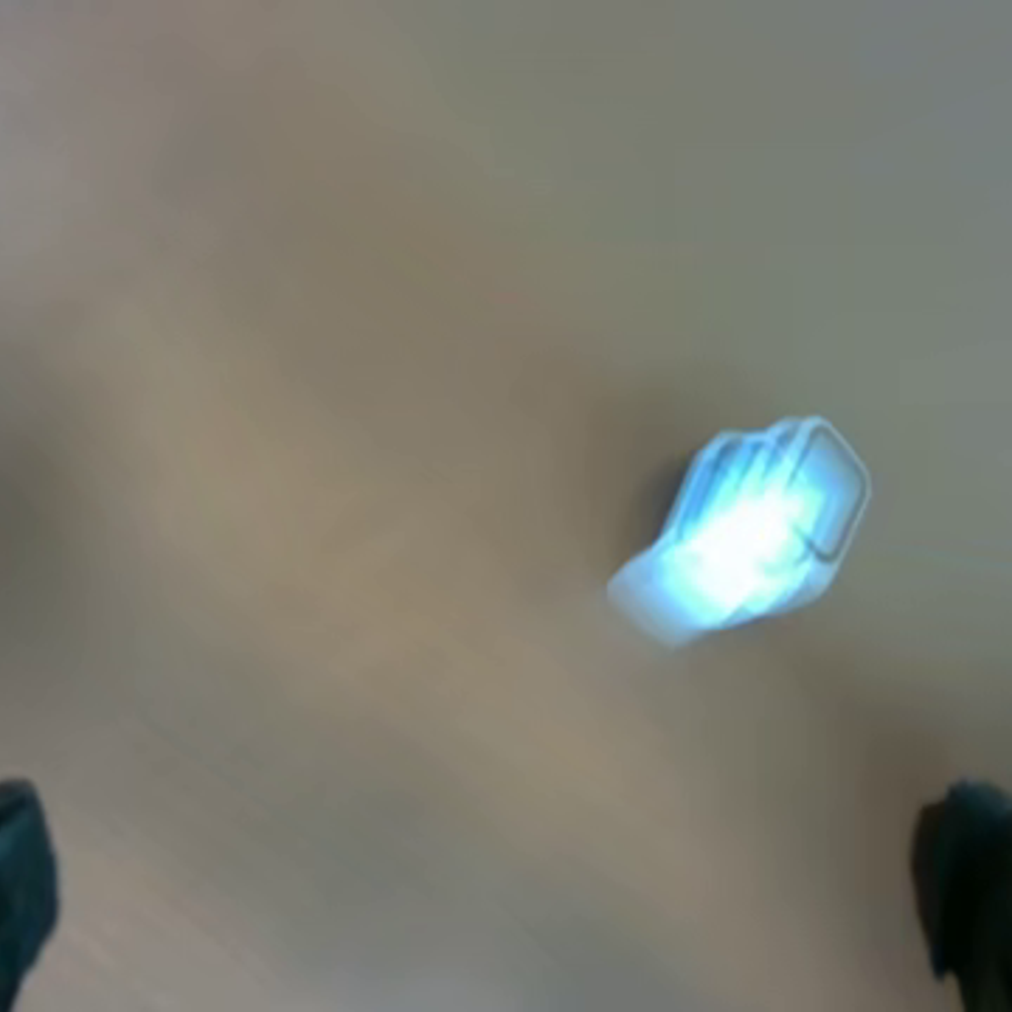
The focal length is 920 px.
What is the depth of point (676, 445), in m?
0.655
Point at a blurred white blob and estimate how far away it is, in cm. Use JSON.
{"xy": [746, 529], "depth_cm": 62.2}
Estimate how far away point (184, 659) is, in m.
0.367
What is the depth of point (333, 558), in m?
0.431
